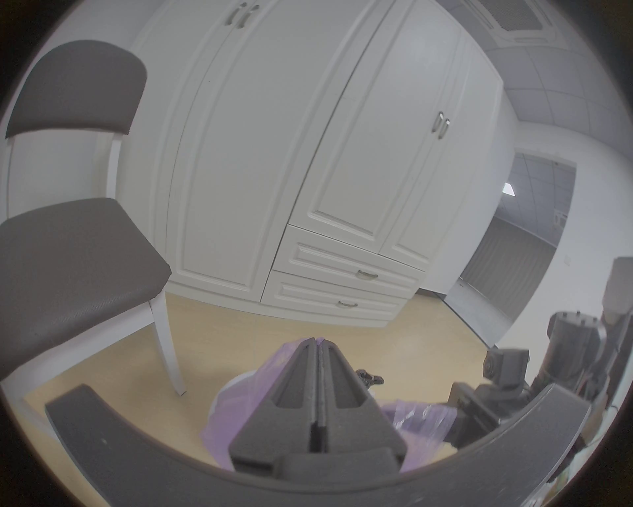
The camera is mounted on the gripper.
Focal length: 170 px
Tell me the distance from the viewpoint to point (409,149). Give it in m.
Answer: In camera coordinates, point (409,149) has a depth of 0.517 metres.
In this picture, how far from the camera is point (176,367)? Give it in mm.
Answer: The distance between the lens and point (176,367) is 264 millimetres.
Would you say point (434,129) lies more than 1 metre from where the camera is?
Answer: No
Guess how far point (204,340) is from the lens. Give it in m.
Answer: From where the picture was taken, point (204,340) is about 0.506 metres away.
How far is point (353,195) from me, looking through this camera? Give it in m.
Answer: From the viewpoint of this photo, point (353,195) is 0.563 metres away.
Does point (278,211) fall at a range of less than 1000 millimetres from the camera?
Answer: Yes
